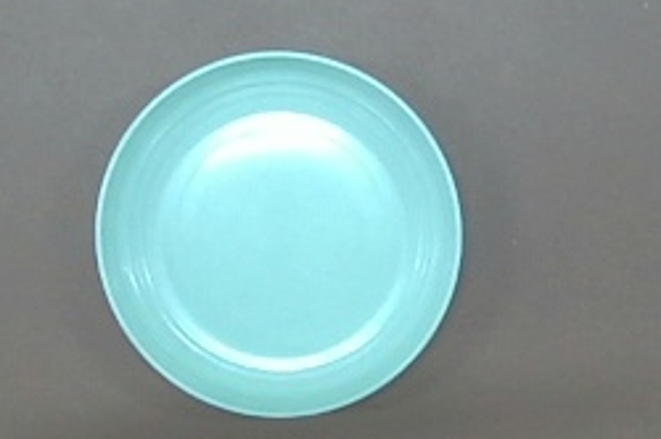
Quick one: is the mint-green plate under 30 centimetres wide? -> yes
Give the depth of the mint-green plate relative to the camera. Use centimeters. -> 57.0 centimetres
